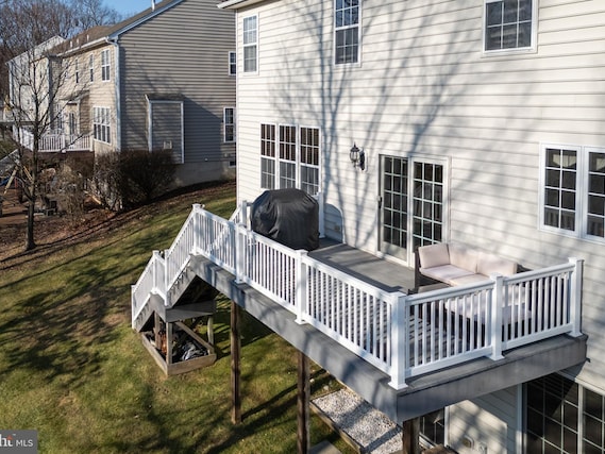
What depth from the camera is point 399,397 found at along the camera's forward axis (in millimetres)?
5724

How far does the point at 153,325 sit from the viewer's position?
45.9ft

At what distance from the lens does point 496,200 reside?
797cm

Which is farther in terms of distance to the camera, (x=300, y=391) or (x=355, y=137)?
(x=355, y=137)

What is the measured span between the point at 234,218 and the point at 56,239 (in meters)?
11.6

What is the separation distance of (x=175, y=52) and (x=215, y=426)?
19803 mm

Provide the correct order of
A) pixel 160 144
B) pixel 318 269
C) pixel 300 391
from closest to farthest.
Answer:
pixel 318 269, pixel 300 391, pixel 160 144

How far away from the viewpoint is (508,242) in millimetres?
7818

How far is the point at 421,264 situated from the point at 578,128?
2.65 meters

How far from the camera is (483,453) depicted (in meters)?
8.42

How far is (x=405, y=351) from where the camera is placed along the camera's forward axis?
586cm

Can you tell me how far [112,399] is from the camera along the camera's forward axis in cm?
1143

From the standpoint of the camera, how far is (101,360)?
12948 millimetres

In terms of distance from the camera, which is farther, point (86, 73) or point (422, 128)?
point (86, 73)

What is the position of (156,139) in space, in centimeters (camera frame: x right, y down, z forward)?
(-611, -366, 2642)

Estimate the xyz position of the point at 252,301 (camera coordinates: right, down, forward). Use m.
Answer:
(-0.69, 1.02, 8.64)

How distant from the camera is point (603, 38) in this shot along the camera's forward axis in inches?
253

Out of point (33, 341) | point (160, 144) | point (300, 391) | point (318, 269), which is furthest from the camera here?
point (160, 144)

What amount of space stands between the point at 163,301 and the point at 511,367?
7.39m

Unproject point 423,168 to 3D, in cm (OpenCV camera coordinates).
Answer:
(180, -87, 934)

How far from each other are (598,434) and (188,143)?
887 inches

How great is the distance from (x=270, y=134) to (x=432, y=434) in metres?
7.31
